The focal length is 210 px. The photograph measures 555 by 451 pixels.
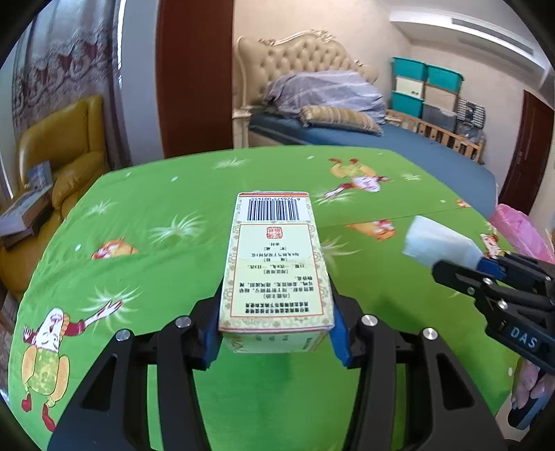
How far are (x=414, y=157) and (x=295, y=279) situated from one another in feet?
4.016

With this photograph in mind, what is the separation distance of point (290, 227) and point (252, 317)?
0.057 m

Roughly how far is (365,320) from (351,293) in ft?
0.341

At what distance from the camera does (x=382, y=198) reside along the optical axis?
304 millimetres

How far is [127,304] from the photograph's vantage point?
0.151 meters

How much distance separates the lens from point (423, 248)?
13.4 centimetres

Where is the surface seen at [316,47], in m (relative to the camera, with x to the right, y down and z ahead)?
(0.415, -1.900, 1.628)

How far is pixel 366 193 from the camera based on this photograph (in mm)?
315

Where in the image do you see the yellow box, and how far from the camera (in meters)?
(278, 278), 0.100 meters

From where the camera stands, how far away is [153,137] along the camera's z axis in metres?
1.179

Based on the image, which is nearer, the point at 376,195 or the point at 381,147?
the point at 376,195

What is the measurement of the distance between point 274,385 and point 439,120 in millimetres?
3502

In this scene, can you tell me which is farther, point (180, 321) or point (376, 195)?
point (376, 195)

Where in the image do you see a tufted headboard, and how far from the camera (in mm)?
(295, 66), 1662 mm

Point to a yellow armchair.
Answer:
(59,146)

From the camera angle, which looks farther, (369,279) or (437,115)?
(437,115)

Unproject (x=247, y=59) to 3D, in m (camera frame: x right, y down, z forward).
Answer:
(-0.262, -1.456, 1.413)

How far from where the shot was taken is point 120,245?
0.208 metres

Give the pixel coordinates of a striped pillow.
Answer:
[342,116]

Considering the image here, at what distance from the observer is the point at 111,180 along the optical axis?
35.4 cm

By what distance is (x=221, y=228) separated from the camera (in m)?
0.236
